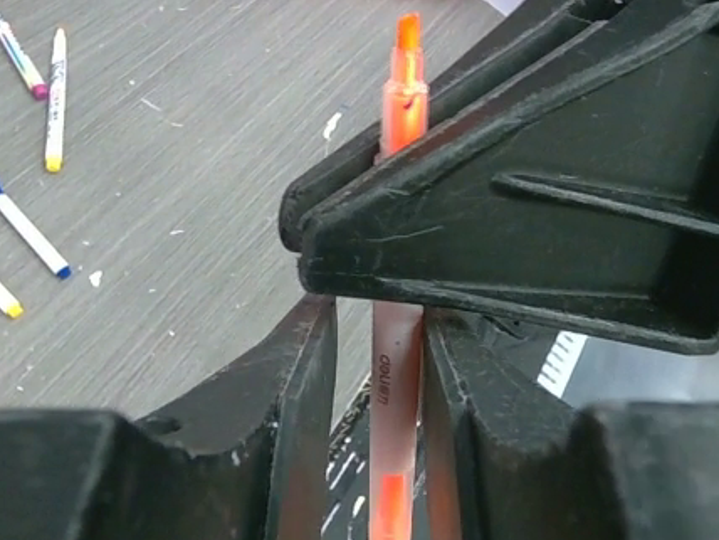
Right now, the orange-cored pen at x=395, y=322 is 2.4 cm from the gripper tips.
